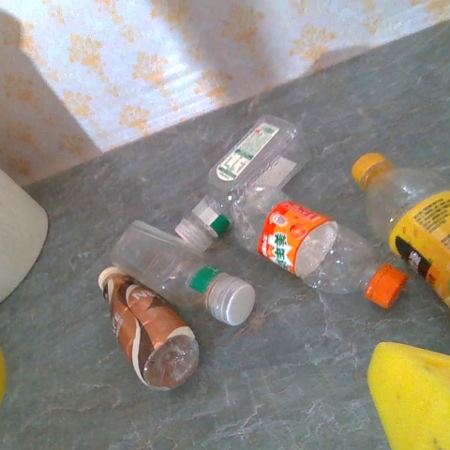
Input: What's the spatial distance between the white-capped bottle @ [147, 253] and the orange juice bottle @ [428, 220]? Tell me briefly.
Output: Around 24.3 cm, point to point.
Input: Next: the orange juice bottle @ [428, 220] or the white-capped bottle @ [147, 253], which is closer to the camera? Tell me briefly.
Output: Closer: the orange juice bottle
Input: Give your best guess for how wide the white-capped bottle @ [147, 253] is. Tell me briefly.
Output: It's about 5.2 cm across.
